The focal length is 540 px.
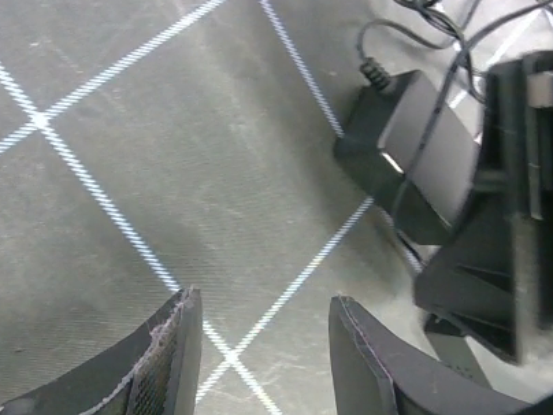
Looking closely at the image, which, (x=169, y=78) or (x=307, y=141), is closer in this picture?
(x=169, y=78)

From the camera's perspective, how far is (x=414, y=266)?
10.58 inches

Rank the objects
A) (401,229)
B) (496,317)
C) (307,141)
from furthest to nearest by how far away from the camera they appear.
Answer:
1. (401,229)
2. (307,141)
3. (496,317)

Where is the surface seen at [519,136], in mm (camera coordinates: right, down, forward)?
(73, -21, 163)

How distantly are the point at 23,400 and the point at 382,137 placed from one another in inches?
6.88

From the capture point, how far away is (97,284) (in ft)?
0.581

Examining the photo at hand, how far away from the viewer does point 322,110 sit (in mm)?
238

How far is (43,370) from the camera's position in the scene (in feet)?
0.542

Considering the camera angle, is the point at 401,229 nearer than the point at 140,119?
No

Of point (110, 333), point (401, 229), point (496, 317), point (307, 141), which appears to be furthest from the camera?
point (401, 229)

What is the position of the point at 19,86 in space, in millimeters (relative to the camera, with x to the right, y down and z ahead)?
(-79, -37, 167)

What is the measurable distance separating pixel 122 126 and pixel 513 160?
0.419 ft

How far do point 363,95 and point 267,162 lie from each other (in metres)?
0.063

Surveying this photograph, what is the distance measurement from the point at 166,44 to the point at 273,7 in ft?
0.175

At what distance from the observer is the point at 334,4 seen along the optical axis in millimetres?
246

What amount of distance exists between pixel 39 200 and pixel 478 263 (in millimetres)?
161

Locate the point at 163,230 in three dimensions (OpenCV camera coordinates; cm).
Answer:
(-4.0, 0.8, 19.2)

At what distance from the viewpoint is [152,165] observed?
0.191 metres

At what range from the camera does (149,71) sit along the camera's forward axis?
0.192 m

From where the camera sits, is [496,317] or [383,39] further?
[383,39]

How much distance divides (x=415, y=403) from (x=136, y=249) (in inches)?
5.27

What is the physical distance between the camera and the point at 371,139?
22.3cm

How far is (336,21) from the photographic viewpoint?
0.246 meters
